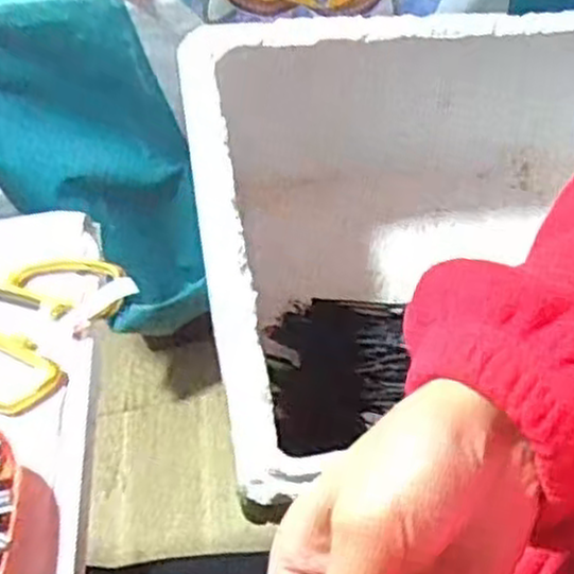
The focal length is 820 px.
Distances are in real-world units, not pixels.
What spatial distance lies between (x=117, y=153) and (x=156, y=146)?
0.04 meters

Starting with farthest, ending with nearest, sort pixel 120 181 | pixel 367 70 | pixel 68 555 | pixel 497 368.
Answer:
pixel 120 181 → pixel 367 70 → pixel 68 555 → pixel 497 368

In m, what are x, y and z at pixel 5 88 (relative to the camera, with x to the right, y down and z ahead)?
(-0.229, -0.166, 0.764)

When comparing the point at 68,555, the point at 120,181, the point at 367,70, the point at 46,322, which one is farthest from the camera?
the point at 120,181

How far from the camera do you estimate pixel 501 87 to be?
2.311ft

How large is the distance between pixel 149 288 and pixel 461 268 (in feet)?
2.17

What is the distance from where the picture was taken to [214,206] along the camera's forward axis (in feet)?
1.93

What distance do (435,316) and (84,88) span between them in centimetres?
56.7

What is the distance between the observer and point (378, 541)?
0.24 m

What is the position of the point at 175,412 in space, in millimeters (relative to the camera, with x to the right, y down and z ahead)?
(-133, 158, 1074)

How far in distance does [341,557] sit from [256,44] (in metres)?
0.46

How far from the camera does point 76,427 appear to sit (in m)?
0.46

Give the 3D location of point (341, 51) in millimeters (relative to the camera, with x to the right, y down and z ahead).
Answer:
(44, -177, 633)

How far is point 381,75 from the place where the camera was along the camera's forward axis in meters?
0.67

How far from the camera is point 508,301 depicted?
0.27 m

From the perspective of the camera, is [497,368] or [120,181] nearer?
[497,368]

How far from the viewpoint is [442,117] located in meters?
0.74

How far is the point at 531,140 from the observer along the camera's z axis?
0.78 m

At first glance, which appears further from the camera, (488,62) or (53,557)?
(488,62)

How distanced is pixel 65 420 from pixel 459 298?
26.0 centimetres

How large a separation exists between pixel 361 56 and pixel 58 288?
290 millimetres

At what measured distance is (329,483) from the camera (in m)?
0.27

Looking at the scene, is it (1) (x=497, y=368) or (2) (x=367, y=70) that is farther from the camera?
(2) (x=367, y=70)
